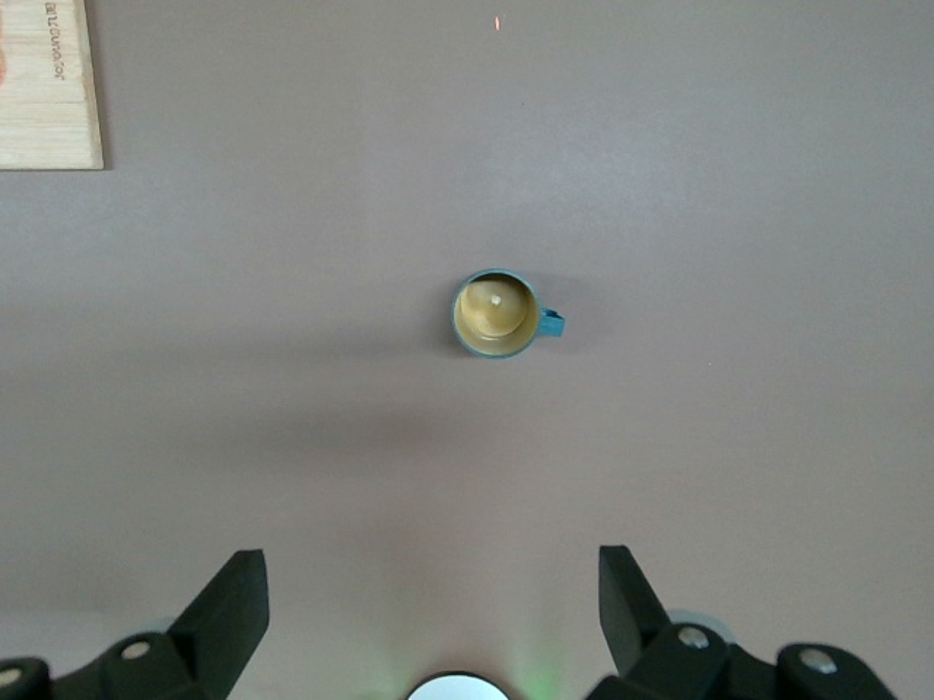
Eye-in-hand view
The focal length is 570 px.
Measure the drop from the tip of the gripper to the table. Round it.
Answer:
I'd estimate 46 centimeters.
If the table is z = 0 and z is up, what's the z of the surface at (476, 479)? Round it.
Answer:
It's 0 centimeters up.
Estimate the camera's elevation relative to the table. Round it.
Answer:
It's 61 centimeters up.
